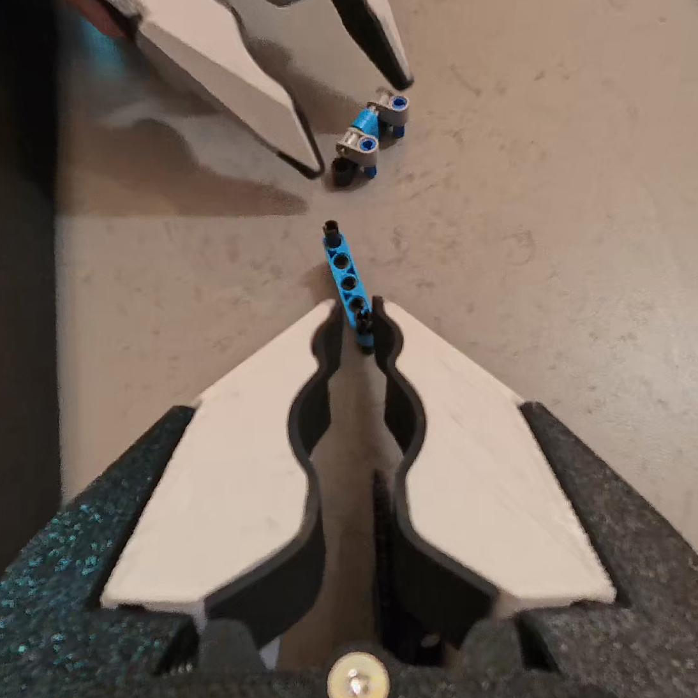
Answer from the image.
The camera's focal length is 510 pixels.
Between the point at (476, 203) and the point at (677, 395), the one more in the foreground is the point at (677, 395).
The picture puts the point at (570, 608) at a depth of 6.2cm.
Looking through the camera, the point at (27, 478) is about 15.8cm away.
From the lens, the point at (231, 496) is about 7.7cm away.
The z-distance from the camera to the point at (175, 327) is 18.2cm.
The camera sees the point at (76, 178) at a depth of 21.0cm.
